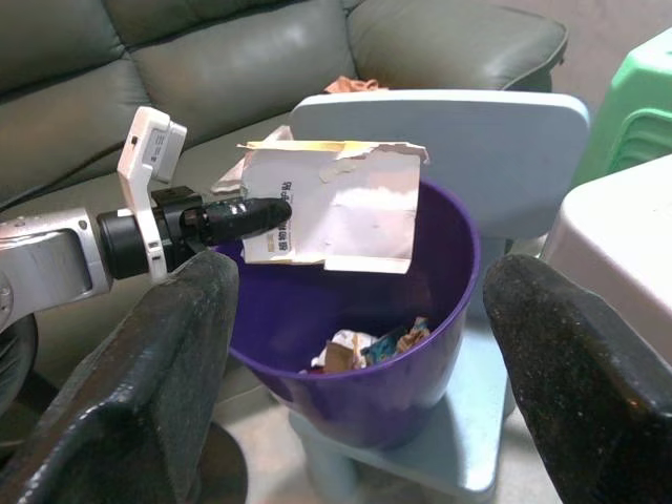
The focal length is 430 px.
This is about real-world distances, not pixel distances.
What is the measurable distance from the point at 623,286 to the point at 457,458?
0.49 meters

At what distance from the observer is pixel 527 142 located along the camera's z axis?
0.49m

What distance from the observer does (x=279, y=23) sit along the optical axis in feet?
3.32

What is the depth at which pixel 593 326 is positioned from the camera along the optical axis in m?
0.07

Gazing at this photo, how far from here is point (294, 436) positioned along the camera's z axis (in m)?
0.91

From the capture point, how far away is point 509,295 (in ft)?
0.29

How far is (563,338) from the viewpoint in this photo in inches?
2.72

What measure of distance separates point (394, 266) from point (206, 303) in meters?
0.32

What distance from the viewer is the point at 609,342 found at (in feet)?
0.20

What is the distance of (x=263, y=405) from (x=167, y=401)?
969 millimetres

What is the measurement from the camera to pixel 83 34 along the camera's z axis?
939mm

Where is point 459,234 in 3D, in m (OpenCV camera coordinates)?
(0.125, -0.013, 0.436)

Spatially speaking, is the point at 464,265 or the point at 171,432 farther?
the point at 464,265

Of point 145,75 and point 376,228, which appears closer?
point 376,228

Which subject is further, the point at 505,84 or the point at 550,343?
the point at 505,84

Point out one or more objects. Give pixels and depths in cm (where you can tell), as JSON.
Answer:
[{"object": "torn carton", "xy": [336, 215], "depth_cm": 37.5}, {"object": "purple bin", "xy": [399, 348]}]

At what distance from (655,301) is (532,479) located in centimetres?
80.8

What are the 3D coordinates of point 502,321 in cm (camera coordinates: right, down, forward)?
(3.6, 1.6, 9.2)
